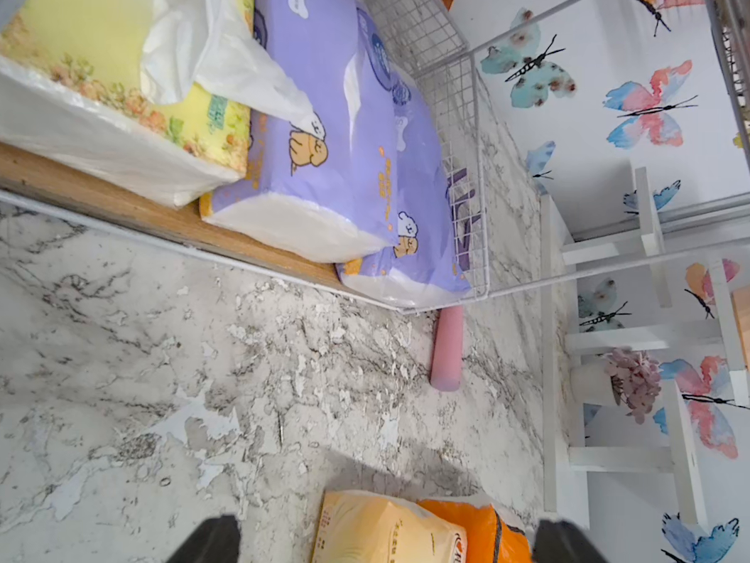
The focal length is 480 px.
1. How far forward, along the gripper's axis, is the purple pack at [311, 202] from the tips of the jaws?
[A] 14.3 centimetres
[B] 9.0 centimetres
A
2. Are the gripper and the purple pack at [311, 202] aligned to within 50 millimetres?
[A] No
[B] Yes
B
